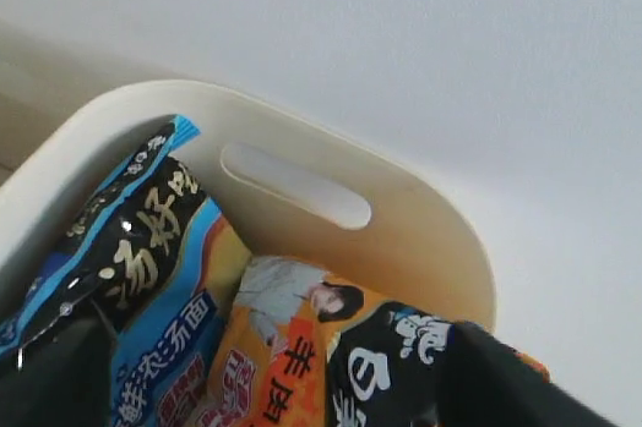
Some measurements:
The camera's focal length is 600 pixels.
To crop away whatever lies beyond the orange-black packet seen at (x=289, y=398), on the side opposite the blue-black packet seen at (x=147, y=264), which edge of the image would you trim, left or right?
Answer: right
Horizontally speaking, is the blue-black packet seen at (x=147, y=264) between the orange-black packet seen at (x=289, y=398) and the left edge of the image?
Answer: yes
